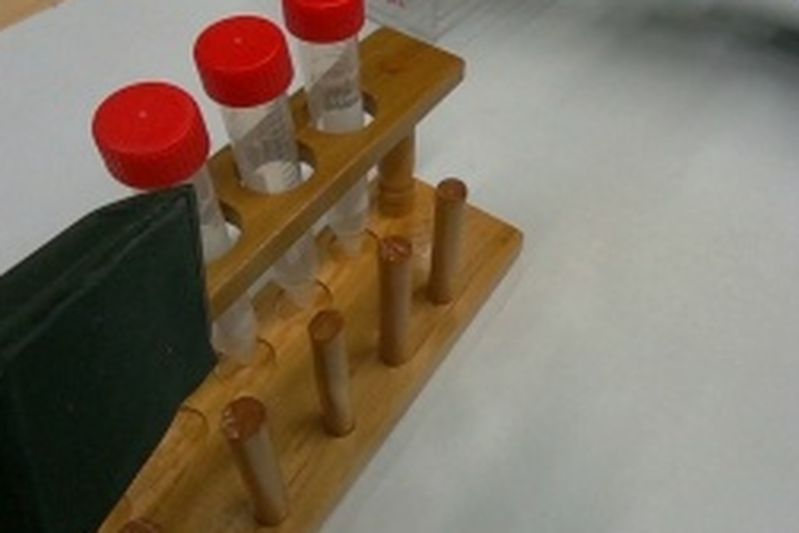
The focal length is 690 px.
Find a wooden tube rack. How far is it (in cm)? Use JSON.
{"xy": [188, 496], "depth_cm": 19.8}
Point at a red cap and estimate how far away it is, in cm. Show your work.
Location: (147, 128)
Endpoints: (102, 152), (201, 119)
Size in the image = sqrt((201 - 102)**2 + (152 - 119)**2) = 104 px
Real size ~ 1.9 cm
Distance = focal length * real size / size in the image = 690 * 1.9 / 104 = 12.6 cm
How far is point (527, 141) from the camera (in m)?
0.34
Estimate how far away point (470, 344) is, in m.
0.26
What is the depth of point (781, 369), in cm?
25.9
